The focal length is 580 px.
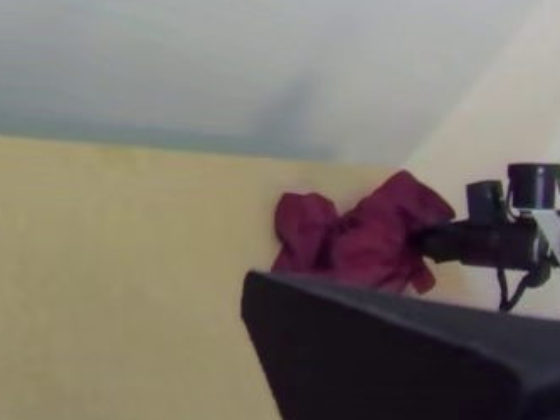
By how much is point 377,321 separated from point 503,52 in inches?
51.93

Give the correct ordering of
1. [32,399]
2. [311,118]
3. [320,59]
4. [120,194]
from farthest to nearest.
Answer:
[311,118] → [320,59] → [120,194] → [32,399]

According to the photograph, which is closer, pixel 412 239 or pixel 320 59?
pixel 412 239

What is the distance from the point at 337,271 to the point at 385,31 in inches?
17.90

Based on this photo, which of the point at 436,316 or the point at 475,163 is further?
the point at 475,163

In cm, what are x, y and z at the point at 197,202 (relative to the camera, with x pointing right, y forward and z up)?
(-9.3, 65.2, 0.9)

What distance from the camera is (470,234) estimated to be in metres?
0.702

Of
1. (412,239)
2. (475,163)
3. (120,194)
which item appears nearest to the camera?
(120,194)

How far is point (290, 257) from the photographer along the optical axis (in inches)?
26.31

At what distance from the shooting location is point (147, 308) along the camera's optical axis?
50.9cm

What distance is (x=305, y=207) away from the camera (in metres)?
0.710

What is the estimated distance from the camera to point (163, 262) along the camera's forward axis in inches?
22.01

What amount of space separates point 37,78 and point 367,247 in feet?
1.485

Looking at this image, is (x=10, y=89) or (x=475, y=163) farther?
(x=475, y=163)

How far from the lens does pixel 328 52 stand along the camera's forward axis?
902mm

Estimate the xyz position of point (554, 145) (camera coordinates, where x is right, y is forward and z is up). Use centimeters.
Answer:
(66.5, 126.4, 12.3)

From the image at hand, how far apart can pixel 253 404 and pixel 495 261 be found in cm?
34.6

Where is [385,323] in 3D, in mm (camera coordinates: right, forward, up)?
(15, 75, -15)

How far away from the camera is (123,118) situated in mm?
777

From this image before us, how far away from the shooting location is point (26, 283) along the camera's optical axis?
0.441 metres

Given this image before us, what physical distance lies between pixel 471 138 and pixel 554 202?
738mm

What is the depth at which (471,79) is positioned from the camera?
1250mm

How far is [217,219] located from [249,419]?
0.784 feet
